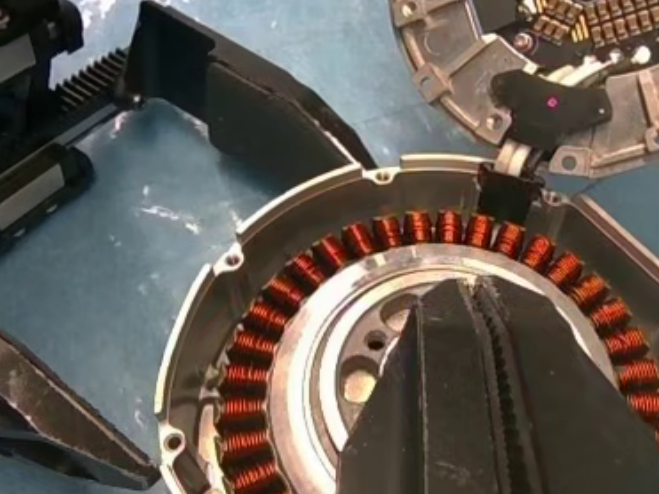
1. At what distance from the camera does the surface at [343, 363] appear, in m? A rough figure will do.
0.12
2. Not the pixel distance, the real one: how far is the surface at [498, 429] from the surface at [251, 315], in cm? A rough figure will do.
7
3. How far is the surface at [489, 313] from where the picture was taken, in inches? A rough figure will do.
3
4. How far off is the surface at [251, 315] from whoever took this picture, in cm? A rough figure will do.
13
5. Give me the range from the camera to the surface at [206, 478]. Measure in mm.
120
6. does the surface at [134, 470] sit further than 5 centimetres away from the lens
yes
